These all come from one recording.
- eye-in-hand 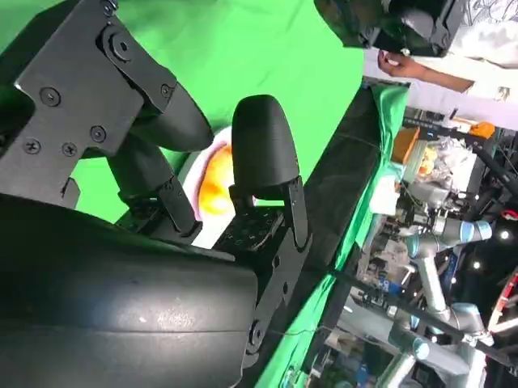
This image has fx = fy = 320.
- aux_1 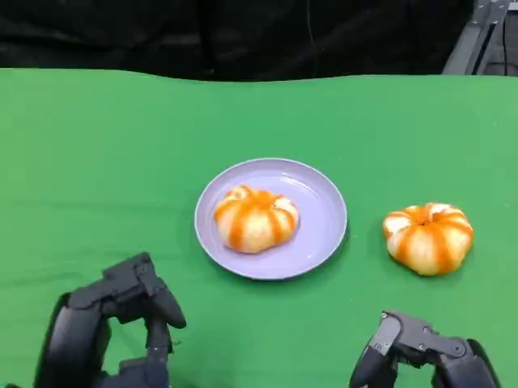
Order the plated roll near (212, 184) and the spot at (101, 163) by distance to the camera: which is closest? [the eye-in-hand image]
Pretty sure it's the spot at (101, 163).
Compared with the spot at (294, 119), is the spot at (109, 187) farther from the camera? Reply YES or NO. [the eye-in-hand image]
NO
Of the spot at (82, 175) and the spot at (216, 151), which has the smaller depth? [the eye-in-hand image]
It's the spot at (82, 175).
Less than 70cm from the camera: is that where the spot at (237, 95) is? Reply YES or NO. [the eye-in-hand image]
YES
